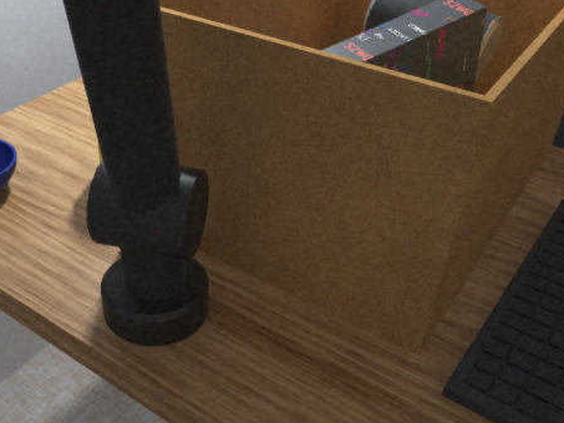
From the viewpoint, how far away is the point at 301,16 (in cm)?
79.3

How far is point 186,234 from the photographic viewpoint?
0.457m

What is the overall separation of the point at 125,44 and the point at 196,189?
0.462 ft

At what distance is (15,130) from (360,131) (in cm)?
48.8

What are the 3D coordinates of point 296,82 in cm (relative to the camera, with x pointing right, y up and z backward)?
(1.0, 9.0, -46.6)

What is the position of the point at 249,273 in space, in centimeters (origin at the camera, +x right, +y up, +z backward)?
(-2.9, -5.5, -59.2)

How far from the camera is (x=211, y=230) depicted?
0.592m

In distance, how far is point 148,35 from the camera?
35.5 centimetres

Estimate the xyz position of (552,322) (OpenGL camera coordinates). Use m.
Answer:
(0.213, -0.089, -0.550)

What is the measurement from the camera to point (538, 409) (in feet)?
1.570

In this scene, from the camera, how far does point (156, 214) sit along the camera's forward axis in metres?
0.451

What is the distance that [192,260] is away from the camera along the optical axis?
21.65 inches

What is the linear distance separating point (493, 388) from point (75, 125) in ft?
1.811

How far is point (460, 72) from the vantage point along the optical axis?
631 millimetres

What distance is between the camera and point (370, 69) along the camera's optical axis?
0.432 m
